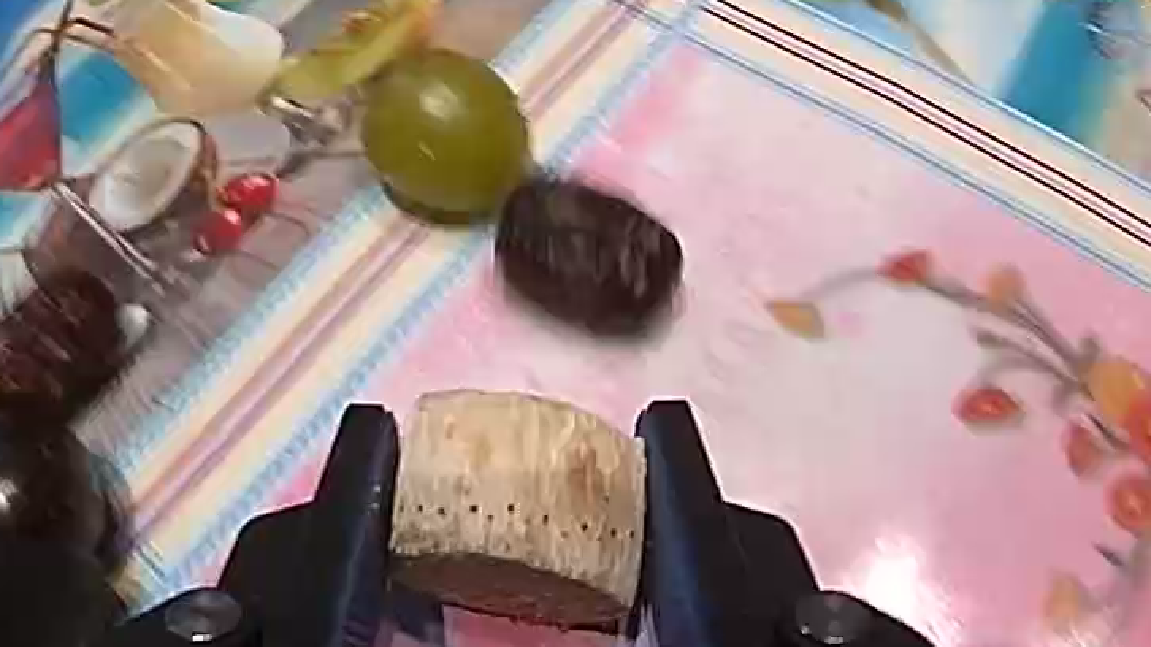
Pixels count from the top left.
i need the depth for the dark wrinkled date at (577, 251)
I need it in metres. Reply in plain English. In camera coordinates, the dark wrinkled date at (577, 251) has a depth of 0.134m.
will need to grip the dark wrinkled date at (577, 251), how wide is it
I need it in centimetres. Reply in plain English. For the dark wrinkled date at (577, 251), the width is 1.9cm.
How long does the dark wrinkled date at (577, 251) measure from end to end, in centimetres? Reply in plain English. A ruler laid along the dark wrinkled date at (577, 251) would read about 2.8cm.
